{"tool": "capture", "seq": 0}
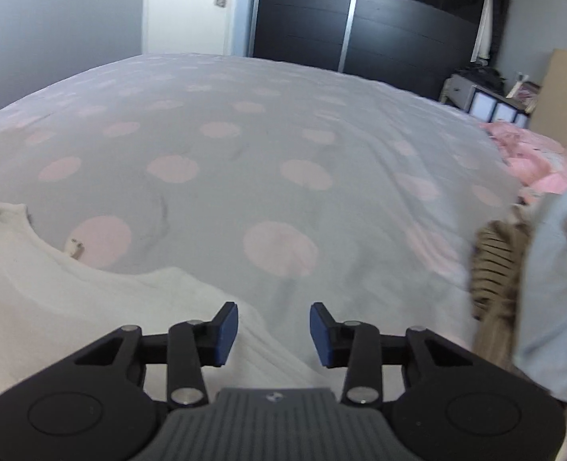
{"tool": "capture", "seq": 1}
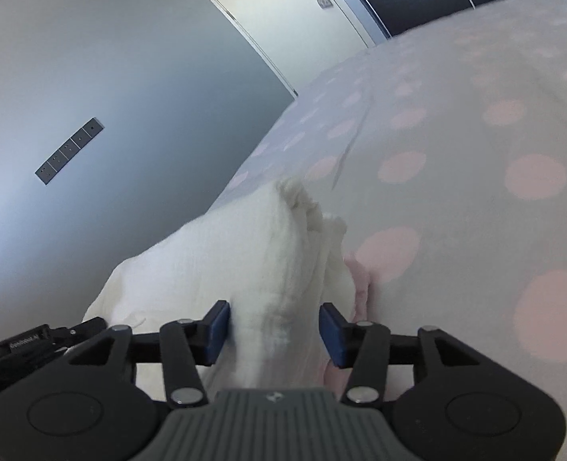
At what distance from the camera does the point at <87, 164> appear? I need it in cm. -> Approximately 122.0 centimeters
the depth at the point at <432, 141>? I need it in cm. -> Approximately 35.9 centimeters
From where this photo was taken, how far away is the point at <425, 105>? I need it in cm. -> Approximately 43.5 centimeters
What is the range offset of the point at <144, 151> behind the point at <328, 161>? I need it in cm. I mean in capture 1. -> Approximately 93.7 centimeters
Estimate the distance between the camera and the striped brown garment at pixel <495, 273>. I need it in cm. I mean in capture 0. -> Approximately 22.6 centimeters
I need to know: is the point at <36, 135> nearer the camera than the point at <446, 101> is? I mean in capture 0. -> Yes
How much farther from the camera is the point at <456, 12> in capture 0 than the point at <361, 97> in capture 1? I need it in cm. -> 68.1 centimeters
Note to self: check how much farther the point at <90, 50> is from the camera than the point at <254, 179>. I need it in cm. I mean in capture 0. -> Approximately 116.6 centimeters
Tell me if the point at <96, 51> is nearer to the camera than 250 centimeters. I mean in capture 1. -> Yes
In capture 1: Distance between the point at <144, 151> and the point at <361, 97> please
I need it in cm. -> Approximately 123.4 centimeters
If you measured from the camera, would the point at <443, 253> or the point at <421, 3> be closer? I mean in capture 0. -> The point at <443, 253>
